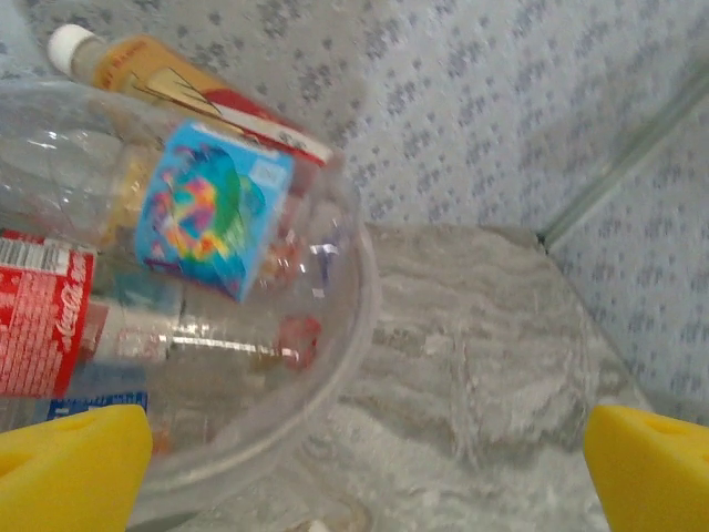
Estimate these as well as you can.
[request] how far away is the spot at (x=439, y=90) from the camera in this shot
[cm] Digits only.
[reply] 55.7
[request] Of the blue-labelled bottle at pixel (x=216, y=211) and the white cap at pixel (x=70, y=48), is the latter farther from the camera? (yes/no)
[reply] yes
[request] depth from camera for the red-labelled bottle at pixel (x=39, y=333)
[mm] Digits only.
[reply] 156
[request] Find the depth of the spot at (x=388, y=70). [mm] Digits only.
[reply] 511
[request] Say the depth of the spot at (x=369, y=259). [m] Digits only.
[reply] 0.269
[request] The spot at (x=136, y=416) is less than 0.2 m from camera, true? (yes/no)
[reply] yes
